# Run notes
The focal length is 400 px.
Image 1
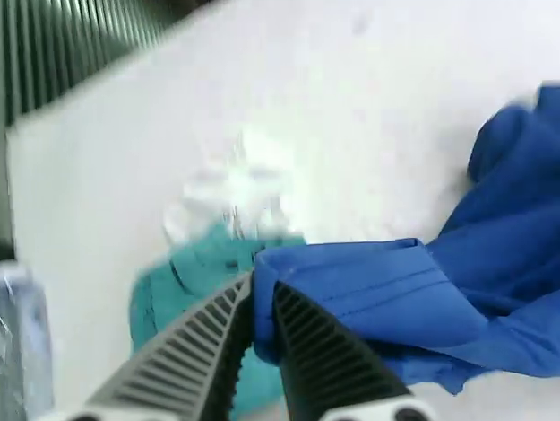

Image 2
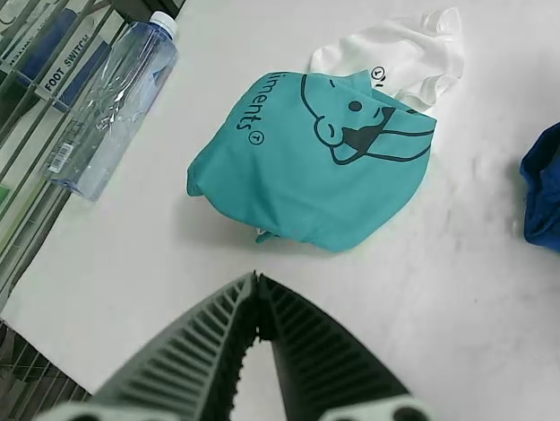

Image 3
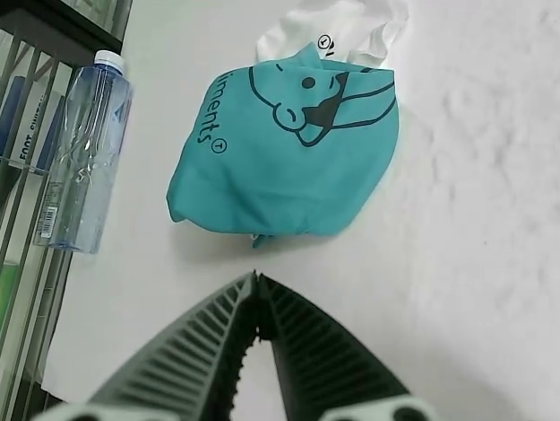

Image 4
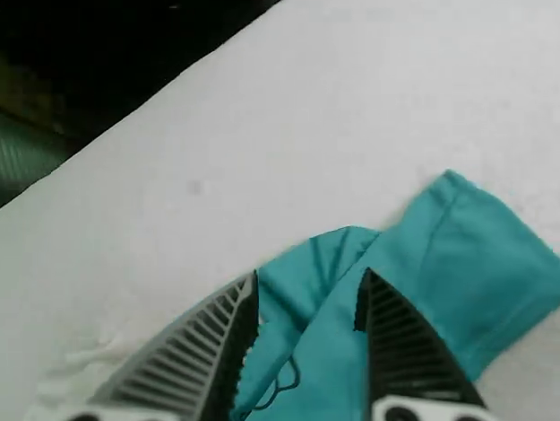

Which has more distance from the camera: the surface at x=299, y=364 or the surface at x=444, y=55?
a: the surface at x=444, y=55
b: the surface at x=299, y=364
a: the surface at x=444, y=55

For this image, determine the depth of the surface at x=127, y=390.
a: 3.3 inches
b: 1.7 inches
a: 3.3 inches

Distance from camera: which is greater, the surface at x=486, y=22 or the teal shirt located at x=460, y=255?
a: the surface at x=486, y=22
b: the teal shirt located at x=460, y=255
a: the surface at x=486, y=22

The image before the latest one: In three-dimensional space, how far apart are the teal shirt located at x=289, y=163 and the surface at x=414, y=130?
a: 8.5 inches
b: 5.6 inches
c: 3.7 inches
c: 3.7 inches

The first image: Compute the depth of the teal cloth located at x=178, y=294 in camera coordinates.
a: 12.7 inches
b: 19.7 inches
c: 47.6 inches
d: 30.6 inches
a: 12.7 inches

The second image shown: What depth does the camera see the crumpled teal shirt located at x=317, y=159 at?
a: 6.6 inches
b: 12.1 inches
b: 12.1 inches

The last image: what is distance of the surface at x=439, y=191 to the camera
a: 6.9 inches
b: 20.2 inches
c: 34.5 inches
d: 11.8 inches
d: 11.8 inches

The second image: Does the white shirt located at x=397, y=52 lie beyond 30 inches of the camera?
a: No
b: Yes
a: No

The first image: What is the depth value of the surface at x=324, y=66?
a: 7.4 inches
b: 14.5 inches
b: 14.5 inches

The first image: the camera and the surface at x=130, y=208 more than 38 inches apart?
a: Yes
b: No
b: No

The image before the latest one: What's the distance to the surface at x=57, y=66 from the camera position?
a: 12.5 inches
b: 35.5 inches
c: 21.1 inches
c: 21.1 inches

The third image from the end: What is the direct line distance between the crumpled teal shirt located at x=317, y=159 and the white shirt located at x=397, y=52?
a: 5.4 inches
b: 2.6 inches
a: 5.4 inches

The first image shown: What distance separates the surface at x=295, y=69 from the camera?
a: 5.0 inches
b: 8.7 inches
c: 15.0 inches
c: 15.0 inches

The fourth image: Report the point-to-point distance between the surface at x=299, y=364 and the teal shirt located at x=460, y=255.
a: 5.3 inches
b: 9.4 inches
a: 5.3 inches

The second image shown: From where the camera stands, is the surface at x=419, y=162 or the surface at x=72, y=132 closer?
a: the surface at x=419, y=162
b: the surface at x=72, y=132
a: the surface at x=419, y=162

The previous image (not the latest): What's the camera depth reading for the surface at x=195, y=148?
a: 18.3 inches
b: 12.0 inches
b: 12.0 inches

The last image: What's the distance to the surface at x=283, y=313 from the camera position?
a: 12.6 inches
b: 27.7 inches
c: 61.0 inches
a: 12.6 inches

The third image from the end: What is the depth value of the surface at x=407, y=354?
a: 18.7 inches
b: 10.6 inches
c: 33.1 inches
b: 10.6 inches

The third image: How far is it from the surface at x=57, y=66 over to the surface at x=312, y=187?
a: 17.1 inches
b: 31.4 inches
a: 17.1 inches

